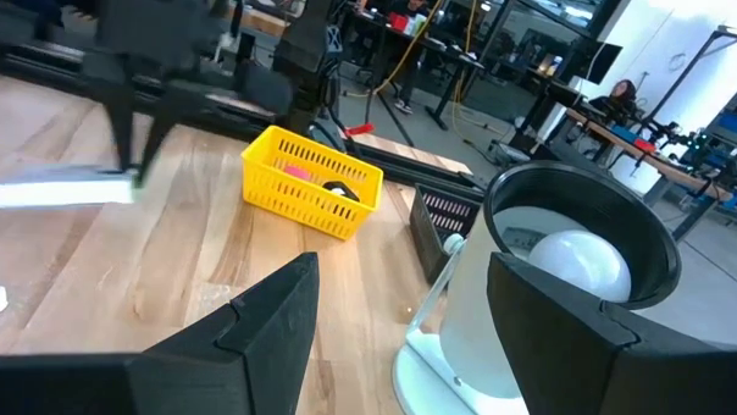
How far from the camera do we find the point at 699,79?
368.4 centimetres

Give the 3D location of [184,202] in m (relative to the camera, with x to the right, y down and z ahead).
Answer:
(-0.182, -0.005, 0.395)

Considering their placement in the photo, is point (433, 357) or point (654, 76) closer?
point (433, 357)

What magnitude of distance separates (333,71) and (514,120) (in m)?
4.38

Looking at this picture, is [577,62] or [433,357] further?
[577,62]

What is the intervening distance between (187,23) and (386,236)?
1.041ft

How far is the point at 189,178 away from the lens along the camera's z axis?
431 millimetres

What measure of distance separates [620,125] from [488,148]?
1.22 metres

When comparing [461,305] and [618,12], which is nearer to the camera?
[461,305]

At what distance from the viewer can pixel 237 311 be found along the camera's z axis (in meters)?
0.07

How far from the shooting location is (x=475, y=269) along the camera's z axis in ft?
0.79

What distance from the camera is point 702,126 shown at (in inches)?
146.70

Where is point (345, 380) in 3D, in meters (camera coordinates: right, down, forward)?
(-0.017, 0.129, 0.297)

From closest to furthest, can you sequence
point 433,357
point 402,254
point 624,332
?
point 624,332
point 433,357
point 402,254

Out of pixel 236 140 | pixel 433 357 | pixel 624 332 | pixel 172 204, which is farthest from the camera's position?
pixel 236 140

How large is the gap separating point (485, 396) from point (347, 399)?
0.11 metres

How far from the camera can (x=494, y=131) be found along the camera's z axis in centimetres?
456.6

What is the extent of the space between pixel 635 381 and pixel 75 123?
1.737 ft

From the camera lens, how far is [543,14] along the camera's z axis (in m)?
4.15

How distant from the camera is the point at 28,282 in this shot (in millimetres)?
264

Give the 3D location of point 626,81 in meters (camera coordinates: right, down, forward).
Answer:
(2.512, -1.228, 3.783)

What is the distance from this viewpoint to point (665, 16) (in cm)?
377.7

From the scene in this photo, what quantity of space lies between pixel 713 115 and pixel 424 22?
2886 mm
